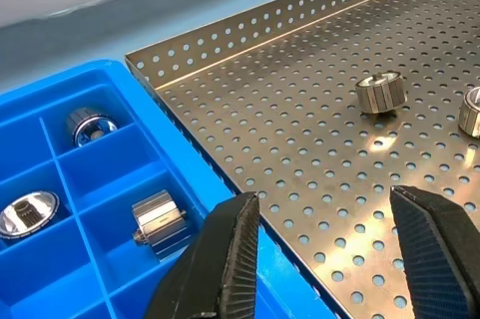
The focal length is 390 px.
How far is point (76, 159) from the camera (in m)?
0.251
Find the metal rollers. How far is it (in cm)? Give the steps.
Position in the image: (379, 92)
Endpoints: (358, 98), (403, 88)
Size in the image = √((403 - 358)² + (98 - 88)²) = 46 px
Physical size ≈ 3.5 cm
Depth = focal length · physical size / size in the image = 390 · 3.5 / 46 = 29.7 cm
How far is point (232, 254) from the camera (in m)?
0.076
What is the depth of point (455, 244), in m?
0.073
